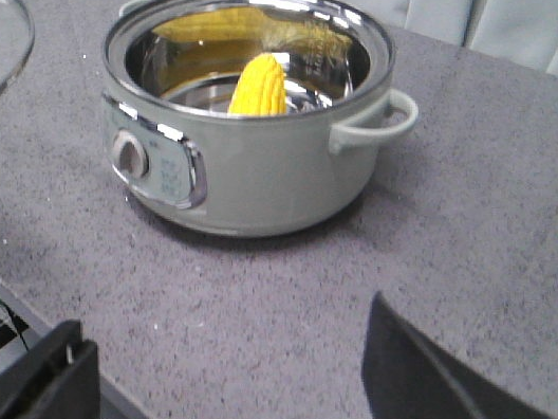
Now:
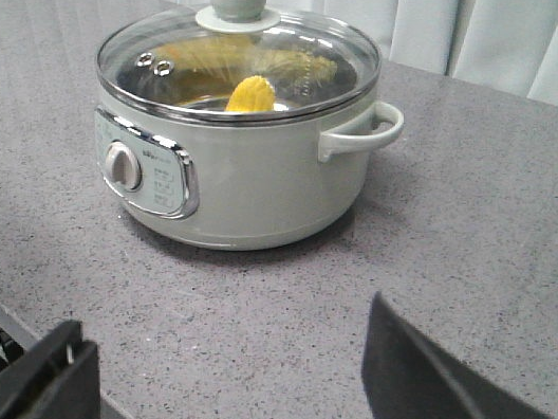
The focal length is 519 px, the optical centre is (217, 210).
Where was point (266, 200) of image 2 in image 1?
[275, 190]
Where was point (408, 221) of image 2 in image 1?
[417, 206]
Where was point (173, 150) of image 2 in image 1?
[181, 142]
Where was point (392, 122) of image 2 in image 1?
[406, 113]
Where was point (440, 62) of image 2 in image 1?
[457, 32]
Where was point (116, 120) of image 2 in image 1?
[122, 108]
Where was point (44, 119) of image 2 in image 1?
[50, 92]
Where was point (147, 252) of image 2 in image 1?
[154, 236]
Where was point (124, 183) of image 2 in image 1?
[130, 171]
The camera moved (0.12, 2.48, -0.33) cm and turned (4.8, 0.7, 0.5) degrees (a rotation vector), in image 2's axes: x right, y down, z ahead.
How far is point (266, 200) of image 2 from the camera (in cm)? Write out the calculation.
In image 1: (275, 190)
Lens distortion: small
Corrected for the turn = (275, 190) rotated by (-4.8, -0.7, -0.5) degrees = (269, 233)
Disparity in y = 233 − 200 = 33 px
Pixels from centre = 233 − 210 = 23 px
Depth = (focal length × move down − pixels from centre × move ahead) / disparity = (519 × 2.48 − 23 × (-0.33)) / 33 = (1287.12 − (-7.59)) / 33 = 1294.71 / 33 = 39.2 cm
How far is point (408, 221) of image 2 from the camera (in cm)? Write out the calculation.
In image 1: (417, 206)
Lens distortion: small
Corrected for the turn = (417, 206) rotated by (-4.8, -0.7, -0.5) degrees = (410, 248)
Disparity in y = 248 − 221 = 27 px
Pixels from centre = 248 − 210 = 38 px
Depth = (focal length × move down − pixels from centre × move ahead) / disparity = (519 × 2.48 − 38 × (-0.33)) / 27 = (1287.12 − (-12.54)) / 27 = 1299.66 / 27 = 48.1 cm
